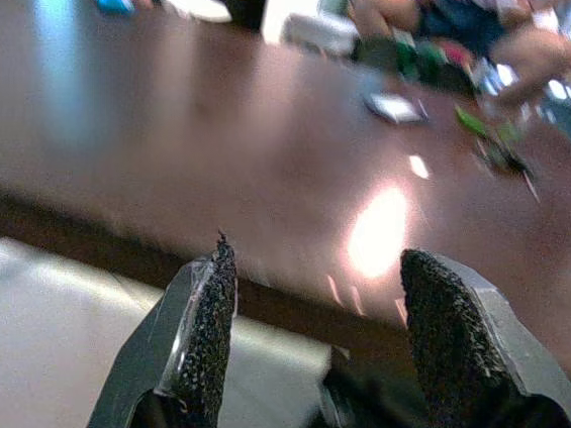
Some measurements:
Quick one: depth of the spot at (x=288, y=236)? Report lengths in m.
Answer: approximately 0.247 m
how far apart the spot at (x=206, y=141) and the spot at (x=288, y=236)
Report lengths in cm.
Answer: approximately 14.2 cm
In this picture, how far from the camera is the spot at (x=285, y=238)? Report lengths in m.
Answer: approximately 0.243 m
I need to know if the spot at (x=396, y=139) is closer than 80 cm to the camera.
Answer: yes
